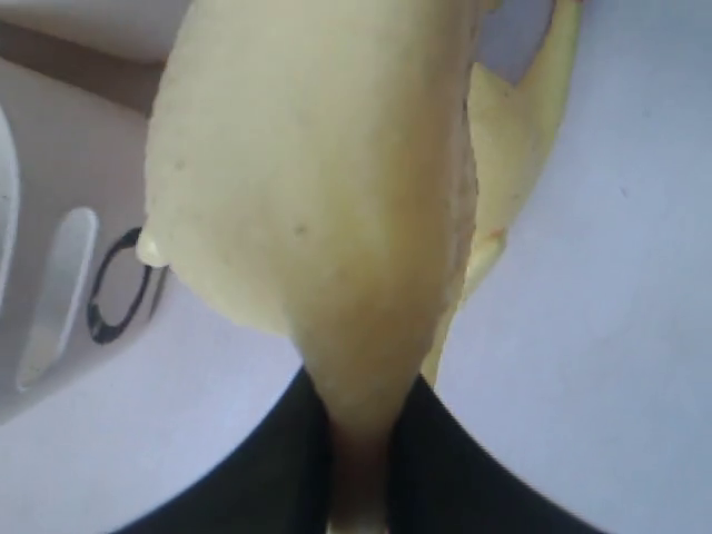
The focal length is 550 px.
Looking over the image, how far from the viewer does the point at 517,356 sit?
30.9 centimetres

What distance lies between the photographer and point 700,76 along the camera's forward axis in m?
0.28

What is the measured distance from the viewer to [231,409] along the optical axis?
33.8 cm

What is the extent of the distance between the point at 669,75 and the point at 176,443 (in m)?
0.35

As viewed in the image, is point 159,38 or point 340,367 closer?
point 340,367

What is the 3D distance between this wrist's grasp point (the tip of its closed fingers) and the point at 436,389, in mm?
210

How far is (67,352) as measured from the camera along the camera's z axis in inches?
9.78

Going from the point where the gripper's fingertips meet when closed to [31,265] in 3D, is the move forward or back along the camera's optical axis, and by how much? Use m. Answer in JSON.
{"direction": "forward", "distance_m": 0.079}

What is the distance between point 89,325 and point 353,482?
0.690ft

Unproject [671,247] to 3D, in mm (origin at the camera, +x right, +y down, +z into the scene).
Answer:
(167, 3, 292)

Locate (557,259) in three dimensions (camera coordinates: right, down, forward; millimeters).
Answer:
(111, 10, 301)

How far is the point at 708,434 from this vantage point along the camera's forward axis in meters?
0.29

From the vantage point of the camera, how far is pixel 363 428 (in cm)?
9.0

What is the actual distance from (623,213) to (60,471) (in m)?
0.38

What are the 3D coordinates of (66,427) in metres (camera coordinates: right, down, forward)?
(-0.186, 0.120, 0.358)

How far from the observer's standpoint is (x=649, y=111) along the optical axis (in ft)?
0.94

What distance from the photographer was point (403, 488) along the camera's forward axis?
7.9 centimetres

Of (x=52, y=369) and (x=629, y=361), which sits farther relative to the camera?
(x=629, y=361)

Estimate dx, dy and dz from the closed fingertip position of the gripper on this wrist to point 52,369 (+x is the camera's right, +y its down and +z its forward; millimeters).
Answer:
(-132, 23, 120)

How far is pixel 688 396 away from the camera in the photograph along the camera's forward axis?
0.970 feet

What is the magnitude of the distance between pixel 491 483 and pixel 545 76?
0.26 meters

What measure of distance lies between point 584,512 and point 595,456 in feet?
0.11

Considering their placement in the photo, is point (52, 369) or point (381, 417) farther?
point (52, 369)

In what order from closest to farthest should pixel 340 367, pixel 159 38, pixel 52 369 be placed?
pixel 340 367
pixel 52 369
pixel 159 38

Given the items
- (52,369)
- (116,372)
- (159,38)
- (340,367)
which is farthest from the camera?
(116,372)

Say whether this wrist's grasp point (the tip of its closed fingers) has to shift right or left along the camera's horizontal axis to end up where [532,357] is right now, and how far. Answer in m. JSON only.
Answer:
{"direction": "right", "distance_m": 0.098}

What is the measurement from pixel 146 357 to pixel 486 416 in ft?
0.69
